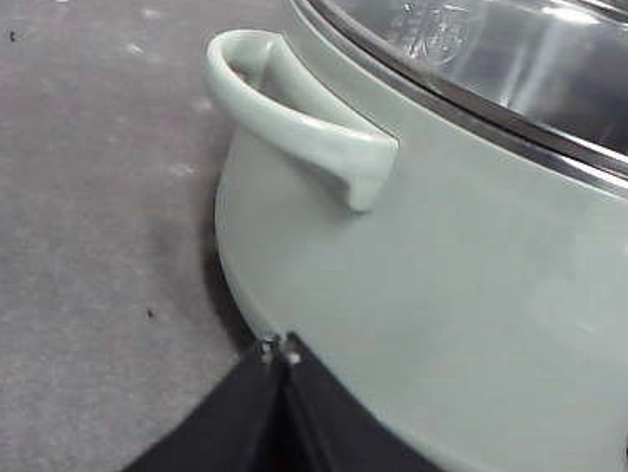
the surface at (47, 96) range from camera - 42.8 cm
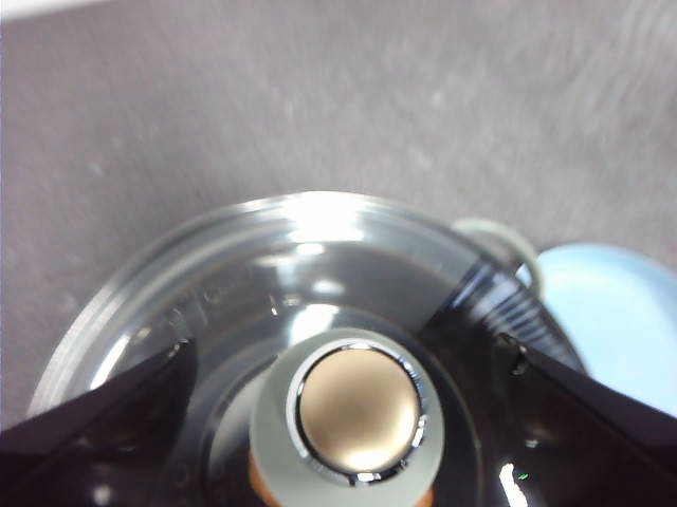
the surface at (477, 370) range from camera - 26.0 cm
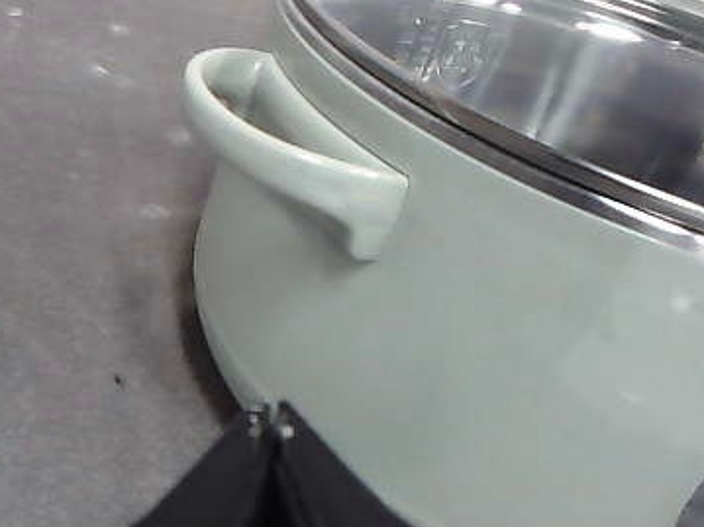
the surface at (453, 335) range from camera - 22.2 cm
